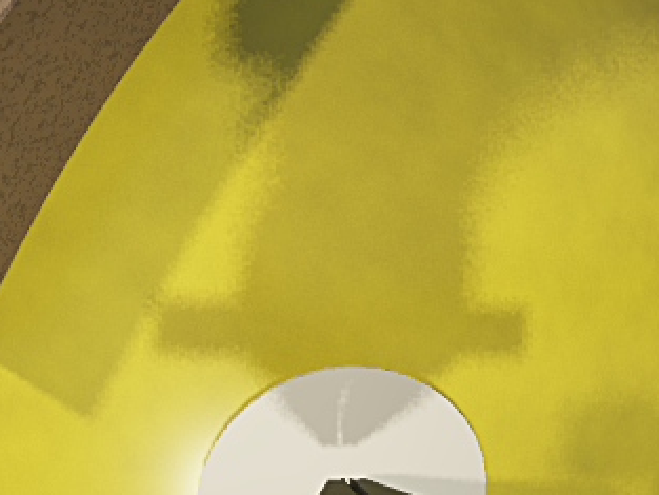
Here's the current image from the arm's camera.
**Question:** Find the distance between the coaster at column 318, row 445 and the camera. Give it in centimetres. Tell me briefly.
**Answer:** Estimated at 15.2 centimetres.

**Question:** Find the distance between pixel column 337, row 424 and the camera. Give it in centimetres. Tell me briefly.
**Answer:** Estimated at 15.3 centimetres.

**Question:** Find the distance between pixel column 28, row 236 and the camera. Give it in centimetres. Tell me briefly.
**Answer:** Estimated at 14.6 centimetres.

**Question:** Find the distance between pixel column 26, row 312 and the camera. Give it in centimetres. Tell me briefly.
**Answer:** Estimated at 14.3 centimetres.

**Question:** Find the distance between pixel column 394, row 477 and the camera. Give it in centimetres. Tell me briefly.
**Answer:** Estimated at 15.5 centimetres.

**Question:** Find the distance between pixel column 649, row 100 and the camera. Give it in centimetres. Tell me briefly.
**Answer:** Estimated at 19.1 centimetres.

